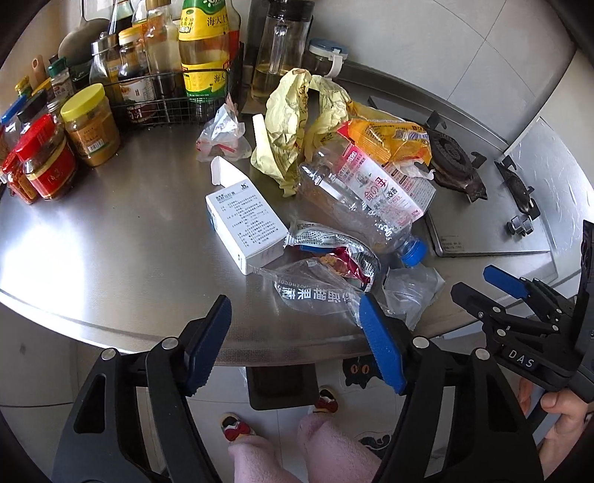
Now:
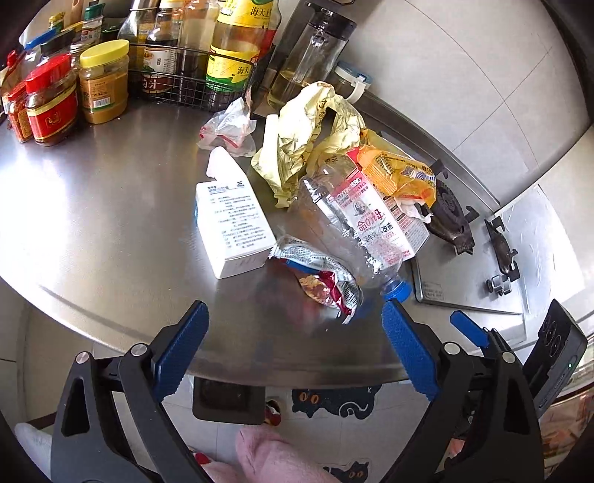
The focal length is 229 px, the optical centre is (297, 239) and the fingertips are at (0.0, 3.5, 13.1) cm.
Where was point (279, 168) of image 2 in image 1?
[277, 161]
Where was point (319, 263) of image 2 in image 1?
[331, 242]
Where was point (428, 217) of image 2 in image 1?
[431, 174]
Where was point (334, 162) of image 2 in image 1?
[330, 139]
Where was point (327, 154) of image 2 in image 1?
[320, 135]
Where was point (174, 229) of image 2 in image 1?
[195, 240]
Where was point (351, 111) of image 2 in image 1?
[332, 88]
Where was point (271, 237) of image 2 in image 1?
[283, 228]
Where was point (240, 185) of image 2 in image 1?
[244, 187]
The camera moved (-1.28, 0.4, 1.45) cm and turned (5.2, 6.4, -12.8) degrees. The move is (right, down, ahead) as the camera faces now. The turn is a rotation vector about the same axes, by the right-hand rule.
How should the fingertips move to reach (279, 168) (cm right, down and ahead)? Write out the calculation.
Match in image 1: (277, 161)
Lens distortion: small
Without the rotation = (277, 161) rotated by (-5.2, -6.4, 12.8) degrees = (267, 177)
Parallax in x = 267 - 279 = -12 px
Pixels from centre = 267 - 297 = -30 px
Depth = (focal length * move right - pixels from centre * move ahead) / parallax = (229 * (-1.28) - (-30) * 1.45) / (-12) = (-293.12 - (-43.5)) / (-12) = -249.62 / (-12) = 20.8 cm
Right of the camera ≈ -1.7 cm
Down from the camera ≈ -6.7 cm
From the fingertips = (right, down, depth) - fingertips = (-1.7, -6.7, 20.8) - (0.0, 3.5, 13.1) = (-1.7, -10.2, 7.7) cm
Between the fingers? no
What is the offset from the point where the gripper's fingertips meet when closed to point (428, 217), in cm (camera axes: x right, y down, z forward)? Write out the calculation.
Match in image 1: (431, 174)
Lens distortion: too large to triangulate
Estimated depth ≈ 24.2 cm
Right of the camera ≈ 15.8 cm
Down from the camera ≈ -2.6 cm
From the fingertips = (right, down, depth) - fingertips = (15.8, -2.6, 24.2) - (0.0, 3.5, 13.1) = (15.8, -6.1, 11.1) cm
Between the fingers? no
